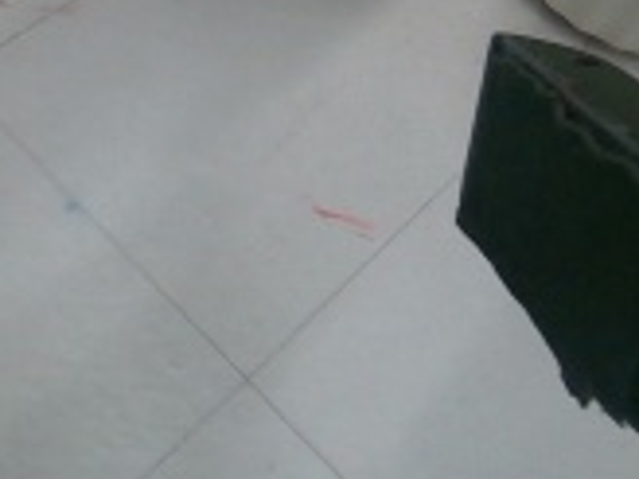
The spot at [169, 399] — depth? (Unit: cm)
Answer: 15.9 centimeters
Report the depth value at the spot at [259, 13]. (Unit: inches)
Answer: 8.1 inches
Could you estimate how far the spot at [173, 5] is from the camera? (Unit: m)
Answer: 0.200 meters
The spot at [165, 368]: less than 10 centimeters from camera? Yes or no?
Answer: No
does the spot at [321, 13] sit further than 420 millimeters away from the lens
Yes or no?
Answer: No
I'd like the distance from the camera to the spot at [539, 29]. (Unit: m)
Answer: 0.226 meters
